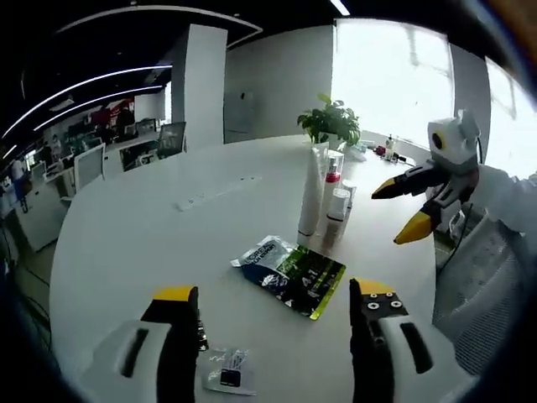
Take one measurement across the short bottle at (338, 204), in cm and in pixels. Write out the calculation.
Real size ≈ 4.9 cm
Opposite edges: (334, 220), (342, 189)
Apparent size = √((342 − 334)² + (220 − 189)²) = 32 px
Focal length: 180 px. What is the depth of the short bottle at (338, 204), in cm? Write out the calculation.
Distance = focal length × real size / apparent size = 180 × 4.9 / 32 = 27.6 cm
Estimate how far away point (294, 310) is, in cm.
20.7
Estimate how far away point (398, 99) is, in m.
1.56
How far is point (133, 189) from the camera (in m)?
0.50
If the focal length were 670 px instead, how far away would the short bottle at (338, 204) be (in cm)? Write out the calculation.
Distance = focal length × real size / apparent size = 670 × 4.9 / 32 = 102.6 cm
